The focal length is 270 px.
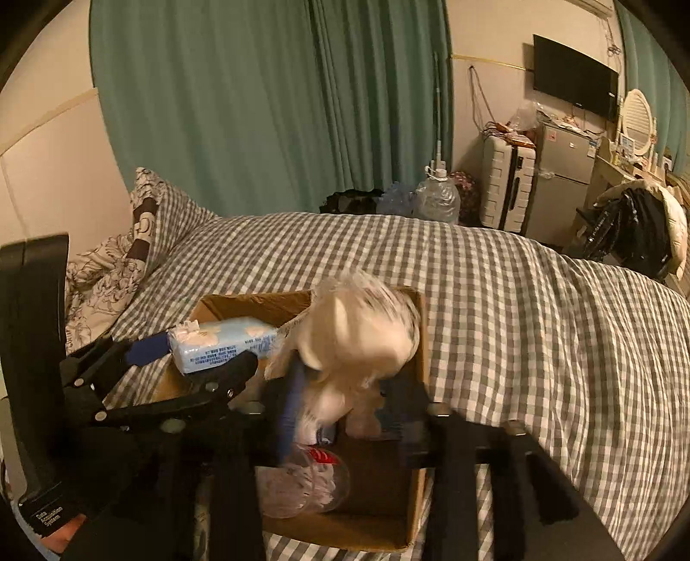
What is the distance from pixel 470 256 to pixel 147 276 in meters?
0.585

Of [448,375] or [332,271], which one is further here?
[332,271]

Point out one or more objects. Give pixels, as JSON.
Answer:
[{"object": "clear plastic cup", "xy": [302, 483]}, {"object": "cream lace cloth", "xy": [362, 332]}]

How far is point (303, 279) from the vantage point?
0.379 meters

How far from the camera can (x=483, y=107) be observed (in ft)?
4.286

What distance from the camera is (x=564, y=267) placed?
33.0 cm

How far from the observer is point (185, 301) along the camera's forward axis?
38.8 cm

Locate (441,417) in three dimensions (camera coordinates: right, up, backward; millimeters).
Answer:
(34, -44, -81)

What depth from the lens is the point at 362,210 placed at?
185.0 cm

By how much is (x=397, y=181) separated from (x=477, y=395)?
6.501 feet

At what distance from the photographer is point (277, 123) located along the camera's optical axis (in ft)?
3.900

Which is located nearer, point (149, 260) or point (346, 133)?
point (149, 260)

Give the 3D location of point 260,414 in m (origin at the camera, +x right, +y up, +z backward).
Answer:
(-0.030, -0.044, -0.083)

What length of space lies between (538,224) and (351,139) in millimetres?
1487

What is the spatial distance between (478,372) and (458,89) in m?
1.893

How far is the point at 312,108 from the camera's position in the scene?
149.8 centimetres

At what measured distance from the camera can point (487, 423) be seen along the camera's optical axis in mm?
207

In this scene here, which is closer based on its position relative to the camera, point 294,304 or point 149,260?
point 294,304
